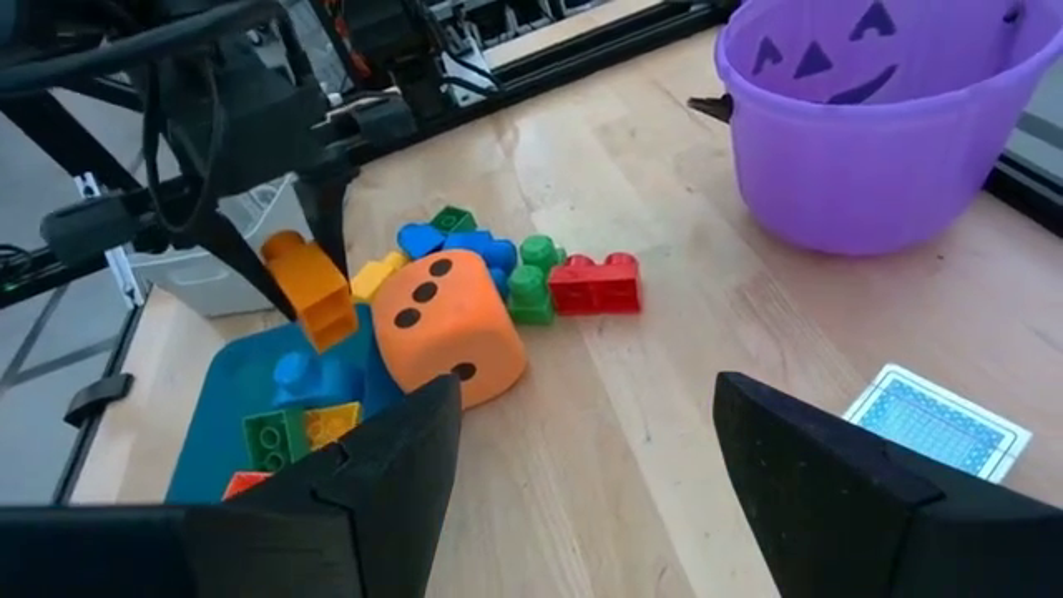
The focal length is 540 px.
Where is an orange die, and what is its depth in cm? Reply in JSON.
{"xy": [444, 324], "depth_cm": 31.9}
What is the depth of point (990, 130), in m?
0.271
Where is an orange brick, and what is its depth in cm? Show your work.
Pixel: (311, 288)
Edge pixels: (282, 231), (345, 338)
Size in the image = sqrt((345 - 282)**2 + (338 - 231)**2) = 124 px
True size ~ 7.3 cm
Depth = focal length * true size / size in the image = 540 * 7.3 / 124 = 31.8 cm
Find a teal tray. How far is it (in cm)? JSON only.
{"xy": [218, 417], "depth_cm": 35.8}
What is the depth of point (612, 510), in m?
0.296
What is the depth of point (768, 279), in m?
0.371
